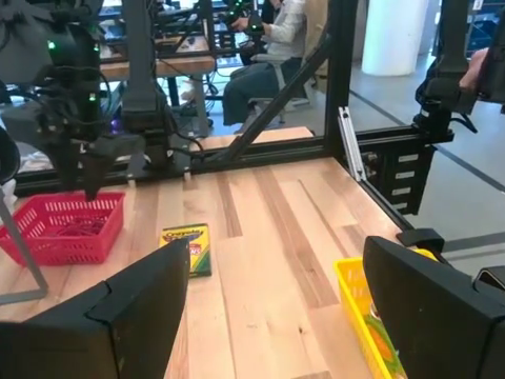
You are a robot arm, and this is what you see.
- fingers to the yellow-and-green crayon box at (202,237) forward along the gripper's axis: 13.9 in
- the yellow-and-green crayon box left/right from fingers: left: 3.2 in
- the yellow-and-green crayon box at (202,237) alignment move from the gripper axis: left: 3.2 in; down: 7.0 in
